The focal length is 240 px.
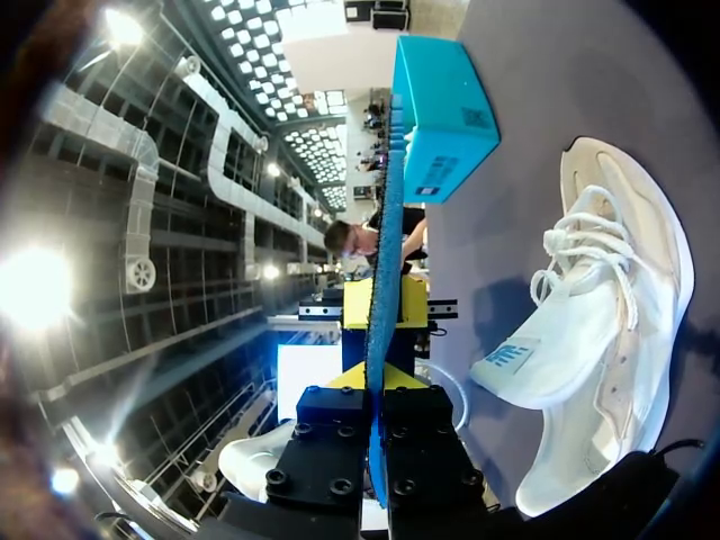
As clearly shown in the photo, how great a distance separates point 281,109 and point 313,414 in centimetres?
854.6

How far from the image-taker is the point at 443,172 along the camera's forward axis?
0.437 meters

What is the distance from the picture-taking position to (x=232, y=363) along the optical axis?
568.5 centimetres

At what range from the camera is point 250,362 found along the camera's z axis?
659.2 centimetres

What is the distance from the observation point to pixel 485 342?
1.380 ft

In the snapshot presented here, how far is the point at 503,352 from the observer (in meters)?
0.101

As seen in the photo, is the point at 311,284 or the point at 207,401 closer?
the point at 207,401

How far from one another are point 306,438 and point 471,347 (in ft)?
1.643

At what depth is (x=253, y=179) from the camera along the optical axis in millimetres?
6566

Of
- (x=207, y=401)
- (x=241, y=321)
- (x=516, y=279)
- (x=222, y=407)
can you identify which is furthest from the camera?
(x=241, y=321)

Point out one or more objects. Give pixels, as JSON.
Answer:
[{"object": "insole", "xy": [388, 224]}, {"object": "shoe", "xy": [608, 336]}]

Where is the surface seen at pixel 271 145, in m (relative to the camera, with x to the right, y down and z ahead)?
(-3.734, -4.703, 6.984)

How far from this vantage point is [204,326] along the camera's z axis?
4.931 meters

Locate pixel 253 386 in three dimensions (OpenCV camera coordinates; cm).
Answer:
(-413.1, 372.3, 664.0)

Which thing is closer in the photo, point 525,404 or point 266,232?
point 525,404

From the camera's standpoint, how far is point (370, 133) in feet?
22.046

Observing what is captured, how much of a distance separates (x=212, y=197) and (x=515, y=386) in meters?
6.906

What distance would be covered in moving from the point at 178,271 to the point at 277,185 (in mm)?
4911
